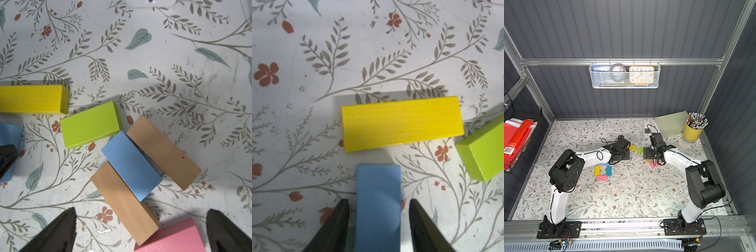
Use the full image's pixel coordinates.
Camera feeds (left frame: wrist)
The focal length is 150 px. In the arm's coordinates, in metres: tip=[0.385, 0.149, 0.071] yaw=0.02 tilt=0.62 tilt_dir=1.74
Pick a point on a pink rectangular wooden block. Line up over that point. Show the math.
Pink rectangular wooden block: pixel (170, 245)
Going straight down, the gripper lands at: (150, 194)
Offset right in the image ≈ 0.019 m
Offset up in the image ≈ -0.037 m
Image right, in the arm's axes = (cos(yaw), sin(yaw)) = (cos(0.02), sin(0.02)) = (1.000, 0.020)
Image up, in the arm's axes = (-sin(yaw), cos(yaw)) = (-0.020, 1.000)
Move = offset right × image right + offset up × image up = 0.019 × (1.000, 0.020) + (-0.037) × (-0.020, 1.000) = (0.020, -0.037) m
New position = tip + move = (0.385, 0.149) + (0.020, -0.037) = (0.405, 0.112) m
Length of the move = √(0.020² + (-0.037)²) = 0.042 m
Lined up before moving (within 0.02 m)? 0.042 ≥ 0.02, so no
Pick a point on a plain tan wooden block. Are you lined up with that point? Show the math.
Plain tan wooden block: pixel (124, 203)
Going straight down, the gripper lands at: (150, 194)
Offset right in the image ≈ -0.024 m
Offset up in the image ≈ -0.006 m
Image right, in the arm's axes = (cos(yaw), sin(yaw)) = (cos(0.02), sin(0.02)) = (1.000, 0.020)
Image up, in the arm's axes = (-sin(yaw), cos(yaw)) = (-0.020, 1.000)
Move = offset right × image right + offset up × image up = -0.024 × (1.000, 0.020) + (-0.006) × (-0.020, 1.000) = (-0.024, -0.006) m
New position = tip + move = (0.385, 0.149) + (-0.024, -0.006) = (0.361, 0.143) m
Length of the move = √((-0.024)² + (-0.006)²) = 0.025 m
Lined up (within 0.02 m)? 0.025 ≥ 0.02, so no
